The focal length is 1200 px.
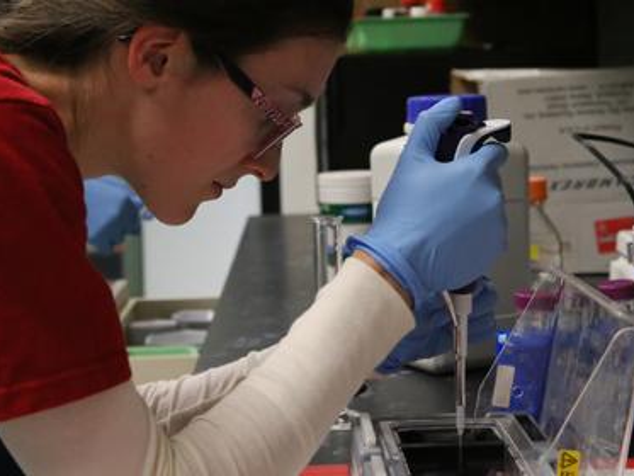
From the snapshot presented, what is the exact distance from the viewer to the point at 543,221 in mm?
2150

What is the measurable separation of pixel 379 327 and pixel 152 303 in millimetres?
1975

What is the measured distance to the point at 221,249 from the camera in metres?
4.48

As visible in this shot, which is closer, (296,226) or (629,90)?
(629,90)

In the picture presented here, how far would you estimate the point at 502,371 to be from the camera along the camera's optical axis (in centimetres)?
118

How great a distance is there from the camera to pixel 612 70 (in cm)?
223

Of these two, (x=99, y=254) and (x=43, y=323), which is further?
(x=99, y=254)

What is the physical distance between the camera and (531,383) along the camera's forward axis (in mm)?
1171

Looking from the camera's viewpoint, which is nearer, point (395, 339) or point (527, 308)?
point (395, 339)

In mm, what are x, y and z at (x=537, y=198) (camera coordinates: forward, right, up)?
(1950, 360, 65)

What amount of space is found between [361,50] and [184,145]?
196cm

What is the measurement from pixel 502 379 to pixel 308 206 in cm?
258

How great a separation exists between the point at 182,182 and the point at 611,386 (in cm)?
41

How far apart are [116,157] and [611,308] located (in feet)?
1.45

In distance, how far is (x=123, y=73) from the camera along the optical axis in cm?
99

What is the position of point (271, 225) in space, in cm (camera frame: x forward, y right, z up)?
(319, -12, 3)

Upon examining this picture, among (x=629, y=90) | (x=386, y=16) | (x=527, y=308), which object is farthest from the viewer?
(x=386, y=16)

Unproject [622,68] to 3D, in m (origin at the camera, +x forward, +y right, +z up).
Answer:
(2.25, 0.57, 0.32)

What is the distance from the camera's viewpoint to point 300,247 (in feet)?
8.85

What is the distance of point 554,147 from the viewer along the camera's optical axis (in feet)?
7.17

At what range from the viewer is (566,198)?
2.18 metres

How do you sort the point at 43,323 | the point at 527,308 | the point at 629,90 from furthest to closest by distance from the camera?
the point at 629,90 → the point at 527,308 → the point at 43,323

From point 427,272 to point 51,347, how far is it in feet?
1.19
